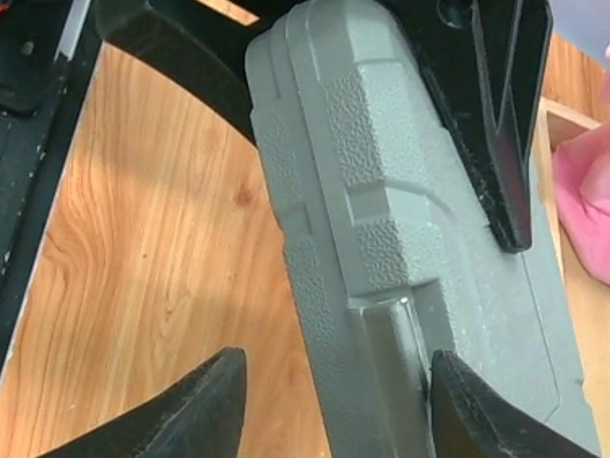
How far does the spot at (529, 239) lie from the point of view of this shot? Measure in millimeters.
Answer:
193 millimeters.
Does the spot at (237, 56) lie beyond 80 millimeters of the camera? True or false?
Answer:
True.
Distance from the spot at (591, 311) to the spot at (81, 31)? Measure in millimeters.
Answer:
503 millimeters.
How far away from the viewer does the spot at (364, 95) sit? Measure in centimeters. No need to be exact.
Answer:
15 centimeters.
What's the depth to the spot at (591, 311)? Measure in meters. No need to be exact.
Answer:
0.60 meters.
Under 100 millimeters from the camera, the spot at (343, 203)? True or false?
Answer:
False.
